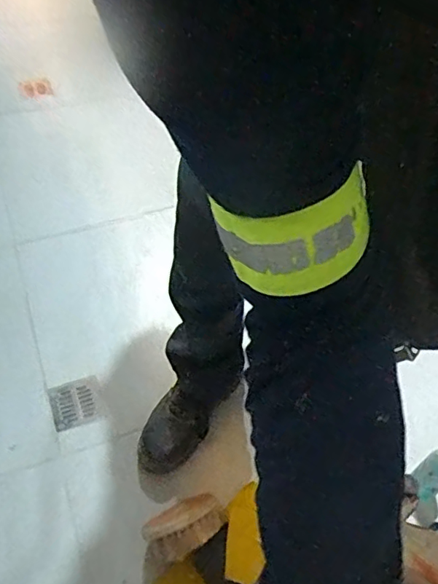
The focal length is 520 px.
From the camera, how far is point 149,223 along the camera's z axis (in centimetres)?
142.5

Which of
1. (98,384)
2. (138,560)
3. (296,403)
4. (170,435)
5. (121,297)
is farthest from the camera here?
(121,297)

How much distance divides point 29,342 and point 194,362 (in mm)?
533

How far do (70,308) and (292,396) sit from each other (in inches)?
39.77

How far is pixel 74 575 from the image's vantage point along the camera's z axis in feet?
2.865

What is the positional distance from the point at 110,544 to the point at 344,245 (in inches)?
33.11

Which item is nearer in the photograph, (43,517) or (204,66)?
(204,66)

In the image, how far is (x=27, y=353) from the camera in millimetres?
1228

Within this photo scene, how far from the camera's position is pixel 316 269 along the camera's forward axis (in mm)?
280

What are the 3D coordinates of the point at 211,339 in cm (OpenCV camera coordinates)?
(-1.3, 8.3, 90.4)

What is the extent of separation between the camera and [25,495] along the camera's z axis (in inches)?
36.99

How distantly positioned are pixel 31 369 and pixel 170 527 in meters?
0.559

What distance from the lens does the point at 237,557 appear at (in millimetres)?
847

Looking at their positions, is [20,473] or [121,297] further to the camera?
[121,297]

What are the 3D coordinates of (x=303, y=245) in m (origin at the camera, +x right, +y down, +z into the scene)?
(0.043, -0.024, 0.269)

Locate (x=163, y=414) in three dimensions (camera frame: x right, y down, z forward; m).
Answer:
(-0.109, 0.241, 1.014)

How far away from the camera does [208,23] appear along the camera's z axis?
0.270 meters

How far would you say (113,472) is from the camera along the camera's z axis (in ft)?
3.294

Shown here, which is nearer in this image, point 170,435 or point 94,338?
point 170,435

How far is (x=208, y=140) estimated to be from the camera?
29.1cm

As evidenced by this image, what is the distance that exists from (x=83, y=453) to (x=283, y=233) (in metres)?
0.883

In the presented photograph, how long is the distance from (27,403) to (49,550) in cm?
33.0

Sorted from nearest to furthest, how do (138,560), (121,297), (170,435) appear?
1. (138,560)
2. (170,435)
3. (121,297)
